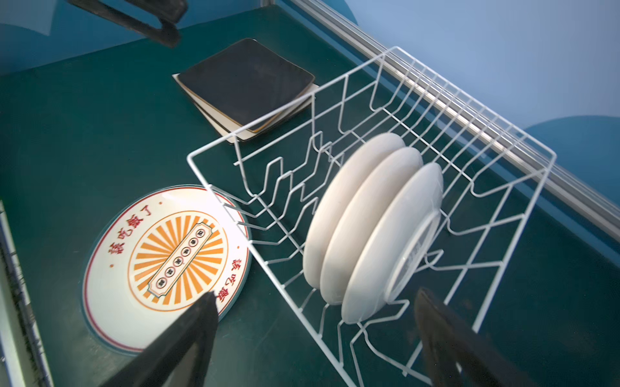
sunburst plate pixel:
(168, 258)
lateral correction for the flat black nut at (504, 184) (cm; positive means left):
Not in view.
